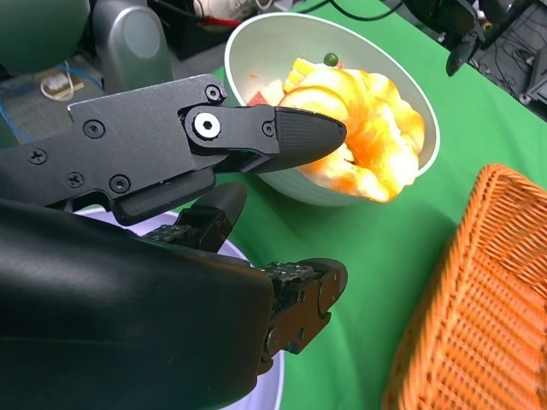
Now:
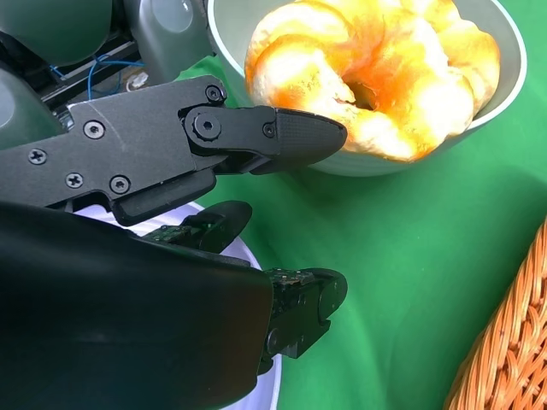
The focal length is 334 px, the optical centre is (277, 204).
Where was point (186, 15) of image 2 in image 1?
[153, 44]
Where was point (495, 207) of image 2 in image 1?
[413, 230]
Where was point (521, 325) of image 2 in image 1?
[447, 309]
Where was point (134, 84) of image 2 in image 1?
[50, 86]
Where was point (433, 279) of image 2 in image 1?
[377, 285]
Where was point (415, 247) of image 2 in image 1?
[363, 260]
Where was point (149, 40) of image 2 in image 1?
[115, 61]
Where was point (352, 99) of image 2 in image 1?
[352, 159]
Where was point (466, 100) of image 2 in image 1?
[415, 163]
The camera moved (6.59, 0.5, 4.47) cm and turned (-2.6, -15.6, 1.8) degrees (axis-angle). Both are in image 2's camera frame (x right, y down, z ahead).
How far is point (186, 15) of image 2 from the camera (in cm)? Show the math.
Match in image 1: (153, 44)
Lens distortion: small
With the camera's turn undone = (153, 44) rotated by (2.6, 15.6, -1.8) degrees = (243, 38)
Shift in x = 243 − 186 = 57 px
Pixels from centre = 243 − 277 = -34 px
Depth = (focal length × move right − pixels from centre × move ahead) ÷ shift = (334 × 6.59 − (-34) × 4.47) ÷ 57 = (2201.06 − (-151.98)) ÷ 57 = 2353.04 ÷ 57 = 41.3 cm
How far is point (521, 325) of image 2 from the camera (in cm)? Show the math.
Match in image 1: (447, 309)
Lens distortion: small
With the camera's turn undone = (447, 309) rotated by (2.6, 15.6, -1.8) degrees = (584, 305)
Shift in x = 584 − 521 = 63 px
Pixels from centre = 584 − 277 = 307 px
Depth = (focal length × move right − pixels from centre × move ahead) ÷ shift = (334 × 6.59 − 307 × 4.47) ÷ 63 = (2201.06 − 1372.29) ÷ 63 = 828.77 ÷ 63 = 13.2 cm
